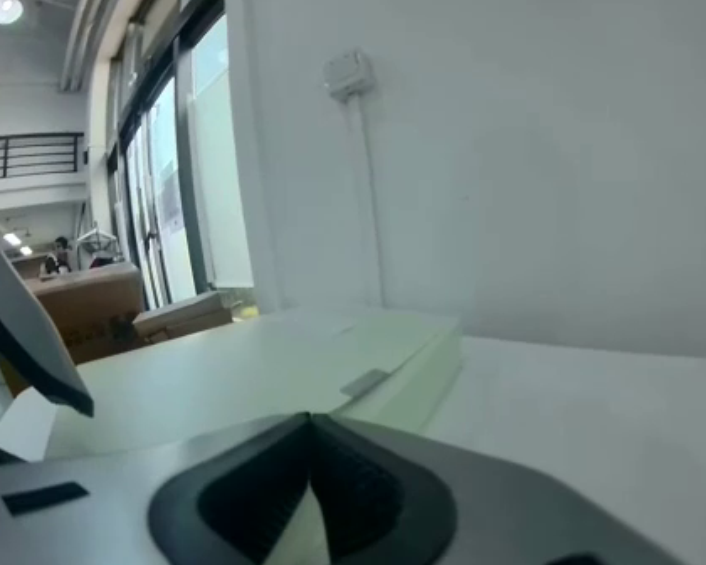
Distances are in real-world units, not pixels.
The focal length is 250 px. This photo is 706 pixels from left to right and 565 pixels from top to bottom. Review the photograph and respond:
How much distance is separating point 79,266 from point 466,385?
3401 mm

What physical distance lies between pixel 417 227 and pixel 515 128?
0.223 m

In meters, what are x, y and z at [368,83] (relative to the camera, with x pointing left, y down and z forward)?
(-0.041, -0.377, 0.414)

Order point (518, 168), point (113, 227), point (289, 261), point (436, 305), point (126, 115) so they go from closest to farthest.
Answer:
point (518, 168) → point (436, 305) → point (289, 261) → point (126, 115) → point (113, 227)

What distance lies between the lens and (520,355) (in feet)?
0.921

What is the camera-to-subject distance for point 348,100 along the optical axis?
1.465 feet

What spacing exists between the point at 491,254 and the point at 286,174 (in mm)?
464

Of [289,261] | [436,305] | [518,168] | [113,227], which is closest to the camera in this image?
[518,168]

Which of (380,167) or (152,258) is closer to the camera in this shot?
(380,167)

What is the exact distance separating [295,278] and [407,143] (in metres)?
0.384

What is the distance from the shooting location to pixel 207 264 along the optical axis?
1413mm

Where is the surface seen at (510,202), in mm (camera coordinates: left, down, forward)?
(-241, -120, 354)

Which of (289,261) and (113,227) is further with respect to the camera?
(113,227)

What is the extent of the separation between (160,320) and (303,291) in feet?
1.296

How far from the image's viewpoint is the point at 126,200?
2075 mm

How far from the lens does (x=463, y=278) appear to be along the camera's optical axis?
411mm

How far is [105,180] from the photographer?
245.6 centimetres

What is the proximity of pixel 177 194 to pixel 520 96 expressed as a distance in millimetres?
1897

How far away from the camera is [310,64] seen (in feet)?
1.527

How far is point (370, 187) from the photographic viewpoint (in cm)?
46.4

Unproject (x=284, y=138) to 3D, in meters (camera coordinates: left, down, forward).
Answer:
(0.153, -0.344, 0.540)

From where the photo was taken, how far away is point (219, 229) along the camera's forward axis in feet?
4.321

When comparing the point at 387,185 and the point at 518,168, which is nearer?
the point at 518,168
